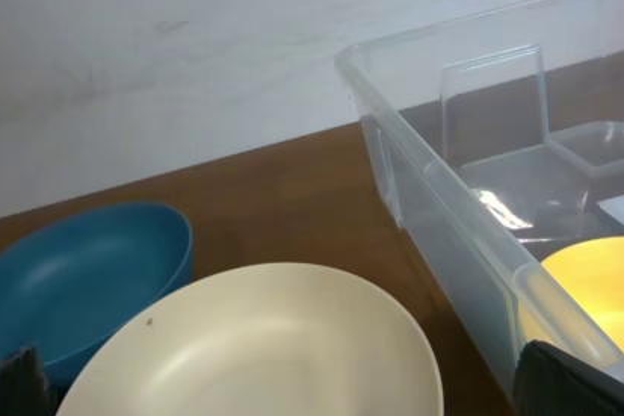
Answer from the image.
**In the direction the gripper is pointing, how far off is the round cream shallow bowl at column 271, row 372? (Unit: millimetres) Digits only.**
161

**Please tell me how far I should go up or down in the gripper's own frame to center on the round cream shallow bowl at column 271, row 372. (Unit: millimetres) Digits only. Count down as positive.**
165

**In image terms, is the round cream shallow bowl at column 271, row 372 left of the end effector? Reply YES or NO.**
YES

